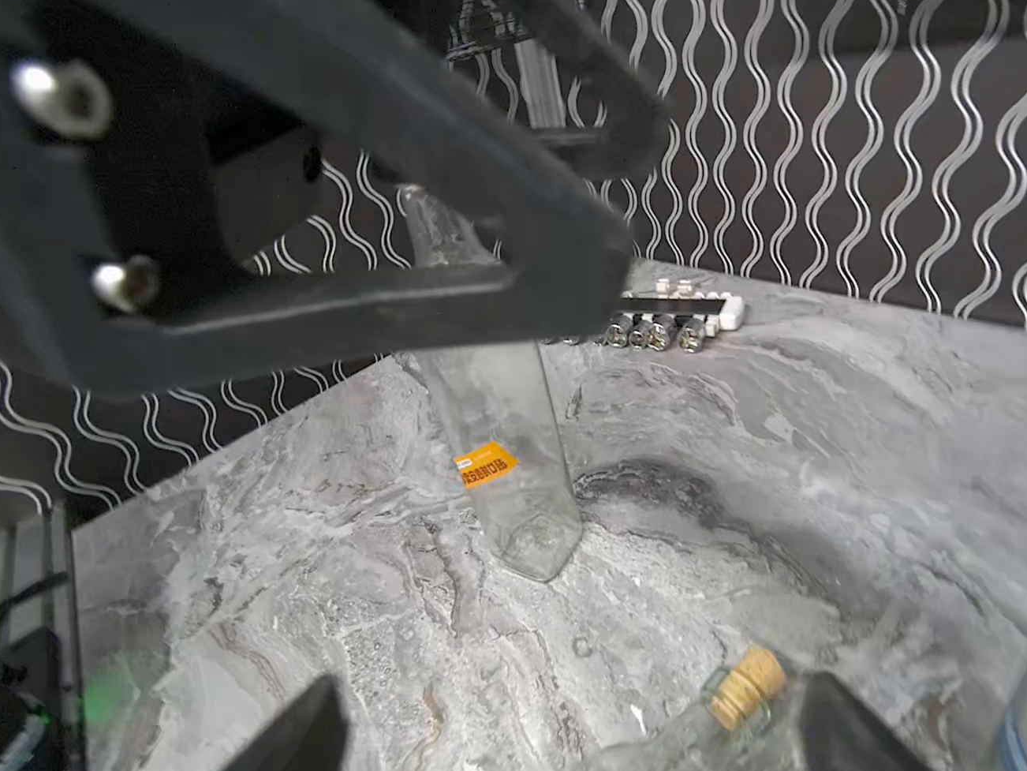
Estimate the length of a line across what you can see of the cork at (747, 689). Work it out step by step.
True span ≈ 3.9 cm
Endpoints: (720, 722), (775, 657)
Span in the image = sqrt((775 - 720)^2 + (722 - 657)^2) = 85 px
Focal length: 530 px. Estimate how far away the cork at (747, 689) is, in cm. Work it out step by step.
Depth = focal length * true span / span in the image = 530 * 3.9 / 85 = 24.3 cm
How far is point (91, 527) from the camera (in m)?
0.51
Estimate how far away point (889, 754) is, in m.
0.07
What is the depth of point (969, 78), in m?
0.46
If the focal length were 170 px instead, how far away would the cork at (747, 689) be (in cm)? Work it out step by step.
Depth = focal length * true span / span in the image = 170 * 3.9 / 85 = 7.8 cm
